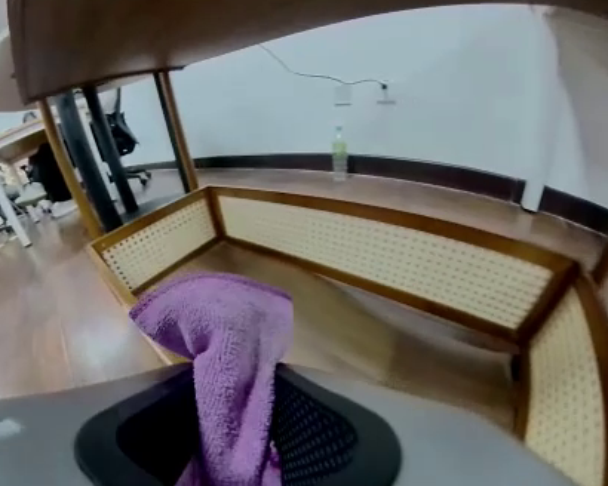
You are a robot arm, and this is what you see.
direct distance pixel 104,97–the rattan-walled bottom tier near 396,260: 217.0 centimetres
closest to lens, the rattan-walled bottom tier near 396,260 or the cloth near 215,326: The cloth
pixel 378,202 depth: 80.1 centimetres
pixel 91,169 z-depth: 53.1 centimetres
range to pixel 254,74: 107.5 centimetres
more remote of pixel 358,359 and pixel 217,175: Pixel 217,175
